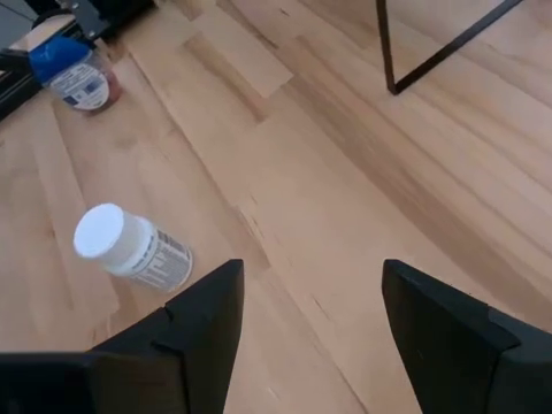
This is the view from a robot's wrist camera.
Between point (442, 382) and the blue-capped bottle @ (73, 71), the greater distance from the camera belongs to the blue-capped bottle @ (73, 71).
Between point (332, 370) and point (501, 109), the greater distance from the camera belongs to point (501, 109).
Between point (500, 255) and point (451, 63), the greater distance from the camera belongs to point (451, 63).
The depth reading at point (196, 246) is 0.35 meters.
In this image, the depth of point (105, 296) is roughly 0.36 meters.
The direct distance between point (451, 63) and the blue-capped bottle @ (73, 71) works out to 0.41 meters.
